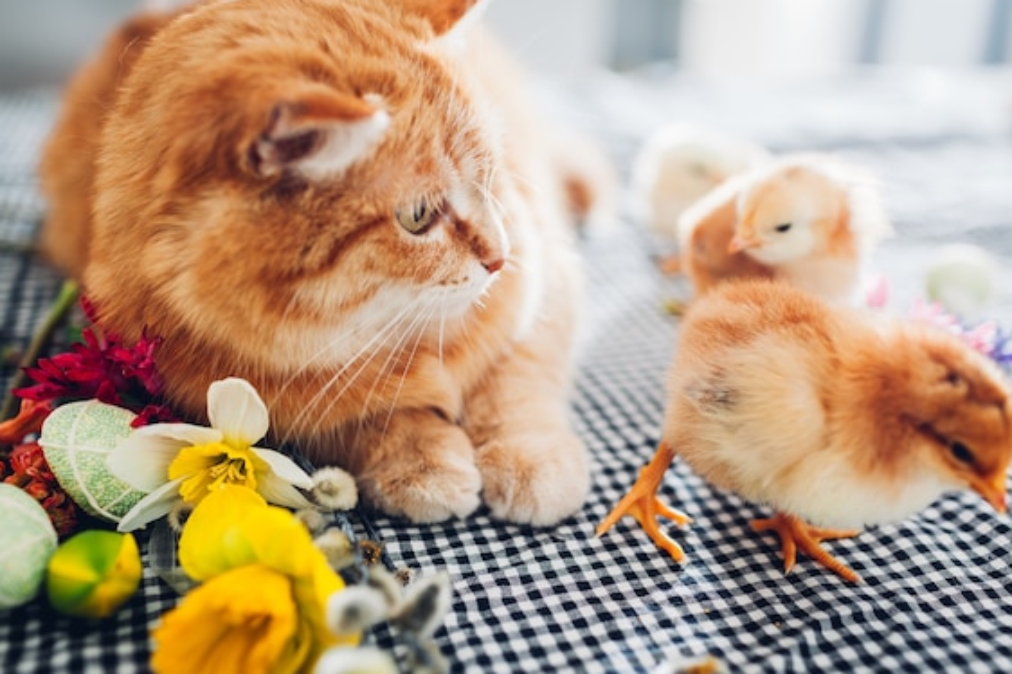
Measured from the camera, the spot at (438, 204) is 0.39 metres away.
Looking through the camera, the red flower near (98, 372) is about 0.39 metres away.
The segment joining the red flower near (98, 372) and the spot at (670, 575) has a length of 0.18 metres.
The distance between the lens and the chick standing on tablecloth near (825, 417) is 0.36 metres.
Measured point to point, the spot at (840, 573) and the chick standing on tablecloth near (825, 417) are 0.06 metres apart.
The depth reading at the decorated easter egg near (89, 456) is 0.38 metres.
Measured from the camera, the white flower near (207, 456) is 0.38 metres away.
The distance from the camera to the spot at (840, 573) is 0.40 metres.
